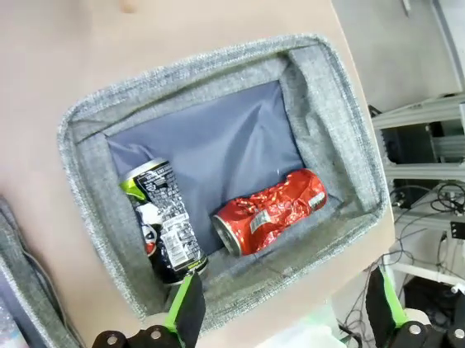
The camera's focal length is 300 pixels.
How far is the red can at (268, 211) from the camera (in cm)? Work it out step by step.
Physical size ≈ 12.6 cm
Edges: (221, 238), (322, 183)
Apparent size = √((322 − 221)² + (238 − 183)²) = 115 px
Distance from the camera = focal length × physical size ÷ apparent size = 300 × 12.6 ÷ 115 = 32.9 cm
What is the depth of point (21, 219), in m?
0.224
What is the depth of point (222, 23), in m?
0.312
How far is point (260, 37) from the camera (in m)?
0.337
